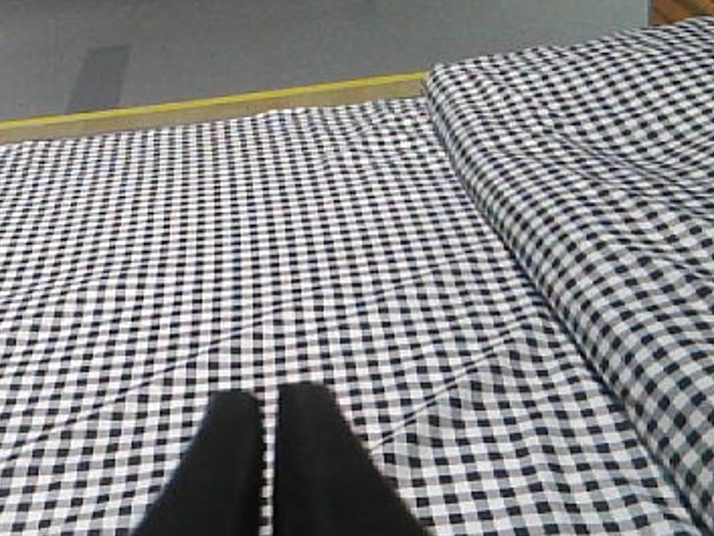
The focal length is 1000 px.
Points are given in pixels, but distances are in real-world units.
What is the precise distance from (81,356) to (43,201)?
0.396 metres

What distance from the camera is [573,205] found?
1002 mm

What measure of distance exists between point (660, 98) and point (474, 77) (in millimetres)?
253

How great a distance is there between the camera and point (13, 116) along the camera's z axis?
311.9cm

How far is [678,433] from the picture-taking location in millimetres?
733

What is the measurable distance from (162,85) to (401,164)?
6.965ft

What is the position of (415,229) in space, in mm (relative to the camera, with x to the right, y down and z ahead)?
(65, -43, 1120)

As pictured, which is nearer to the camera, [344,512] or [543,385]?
[344,512]

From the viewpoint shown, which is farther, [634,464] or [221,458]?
[634,464]

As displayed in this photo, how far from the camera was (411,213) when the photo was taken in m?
1.156

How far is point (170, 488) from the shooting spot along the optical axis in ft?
0.301

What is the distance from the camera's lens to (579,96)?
1261 mm

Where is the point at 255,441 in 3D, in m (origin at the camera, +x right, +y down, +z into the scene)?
(-0.011, 0.018, 0.105)

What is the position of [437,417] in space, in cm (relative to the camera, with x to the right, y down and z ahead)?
(6.5, 12.2, 83.7)

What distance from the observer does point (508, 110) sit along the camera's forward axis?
126.4cm

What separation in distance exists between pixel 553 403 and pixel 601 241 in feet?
0.559

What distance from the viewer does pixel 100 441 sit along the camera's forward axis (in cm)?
83.4

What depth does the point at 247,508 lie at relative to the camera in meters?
0.090

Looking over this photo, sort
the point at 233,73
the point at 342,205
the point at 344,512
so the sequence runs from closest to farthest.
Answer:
the point at 344,512, the point at 342,205, the point at 233,73

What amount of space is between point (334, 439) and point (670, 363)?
705 millimetres

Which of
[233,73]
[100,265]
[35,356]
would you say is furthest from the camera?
[233,73]

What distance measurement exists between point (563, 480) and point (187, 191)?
26.52 inches

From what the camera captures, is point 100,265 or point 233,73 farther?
point 233,73
